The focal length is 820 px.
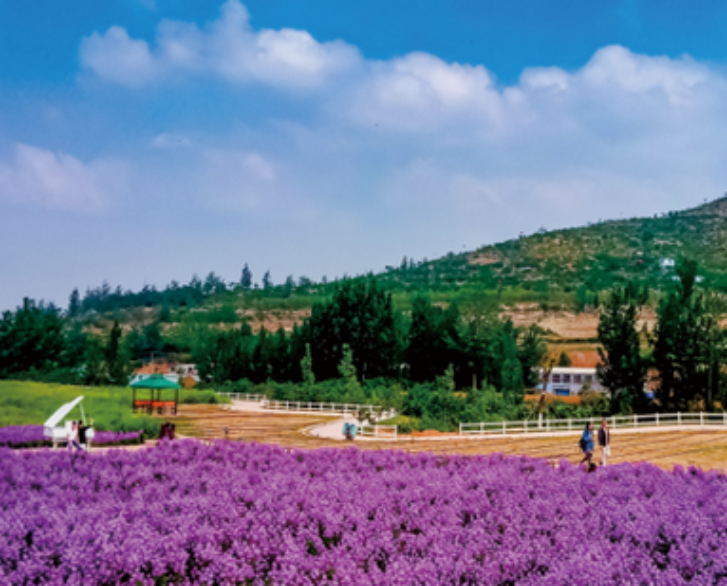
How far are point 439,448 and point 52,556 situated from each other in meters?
27.2

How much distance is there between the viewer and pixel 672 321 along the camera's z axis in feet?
235

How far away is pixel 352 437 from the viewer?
42984mm

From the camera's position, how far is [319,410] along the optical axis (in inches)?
2480

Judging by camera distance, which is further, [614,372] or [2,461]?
[614,372]

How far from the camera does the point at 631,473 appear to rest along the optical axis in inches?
868

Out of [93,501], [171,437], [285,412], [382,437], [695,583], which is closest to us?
[695,583]

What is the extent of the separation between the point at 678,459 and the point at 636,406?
3748 centimetres

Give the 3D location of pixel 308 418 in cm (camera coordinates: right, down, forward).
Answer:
(-389, 889, 5827)

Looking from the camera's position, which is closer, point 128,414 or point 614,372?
point 128,414

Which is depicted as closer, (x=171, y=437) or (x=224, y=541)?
(x=224, y=541)

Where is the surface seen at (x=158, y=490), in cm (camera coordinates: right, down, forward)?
(-449, 434, 1808)

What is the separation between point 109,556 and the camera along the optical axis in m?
12.2

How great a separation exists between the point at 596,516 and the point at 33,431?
1016 inches

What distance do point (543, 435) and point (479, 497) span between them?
30.4 meters

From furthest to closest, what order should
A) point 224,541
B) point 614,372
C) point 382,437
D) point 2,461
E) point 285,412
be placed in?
1. point 614,372
2. point 285,412
3. point 382,437
4. point 2,461
5. point 224,541

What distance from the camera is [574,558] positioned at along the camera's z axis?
1164 centimetres

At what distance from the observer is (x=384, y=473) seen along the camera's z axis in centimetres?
2151

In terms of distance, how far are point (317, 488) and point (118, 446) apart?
59.8 feet

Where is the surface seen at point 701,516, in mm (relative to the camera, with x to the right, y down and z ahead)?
(6109, 4061, 14939)

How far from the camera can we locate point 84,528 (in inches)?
536

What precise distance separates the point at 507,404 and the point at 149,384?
2456 centimetres

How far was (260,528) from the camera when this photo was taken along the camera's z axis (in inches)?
554
